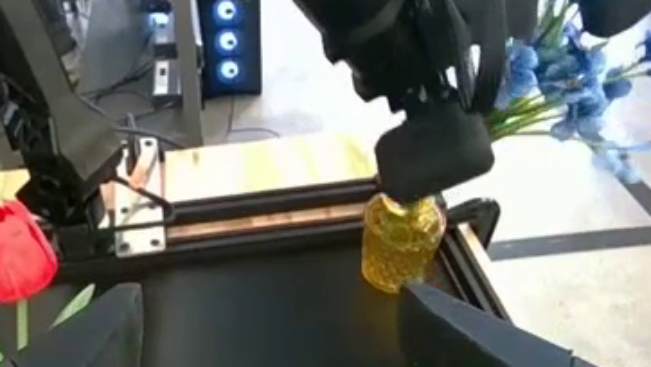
Out of point (333, 150) and point (328, 112), which one is the farther away?
point (328, 112)
Could you estimate how far point (261, 98) is from the camera?
232.8 cm
What's the straight distance from point (229, 186) over to point (78, 126)?
21.0 cm
distance from camera to point (335, 29)?
33.0 cm
what depth is point (229, 186) at
66.3 cm
Is point (561, 292) or is point (78, 126) the farther one from the camera?
point (561, 292)
